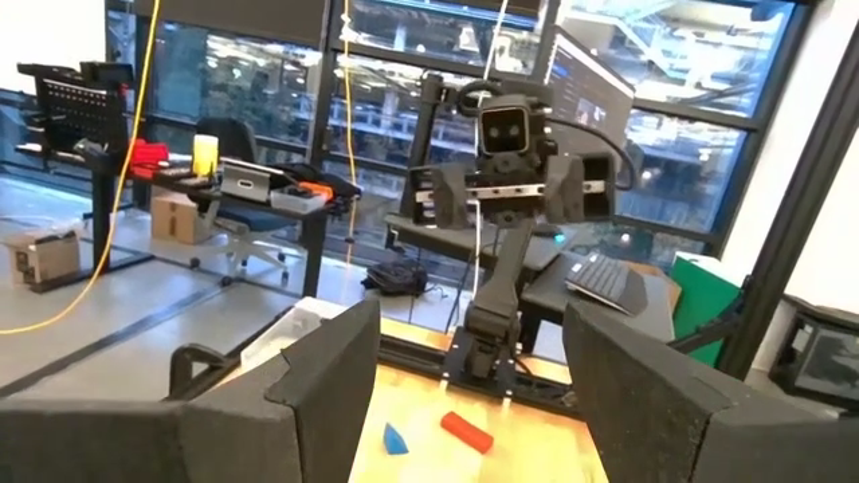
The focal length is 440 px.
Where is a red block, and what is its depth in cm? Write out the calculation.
Position in the image: (461, 428)
Opposite edges: (443, 417), (491, 447)
Apparent size = √((491 - 443)² + (447 - 417)²) = 57 px
Real size ≈ 8.0 cm
Depth = focal length × real size / apparent size = 440 × 8.0 / 57 = 61.8 cm
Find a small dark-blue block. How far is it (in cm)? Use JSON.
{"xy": [395, 443], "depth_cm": 57.9}
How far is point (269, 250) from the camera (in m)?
3.346
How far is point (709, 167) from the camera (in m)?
3.312
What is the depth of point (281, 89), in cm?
359.0
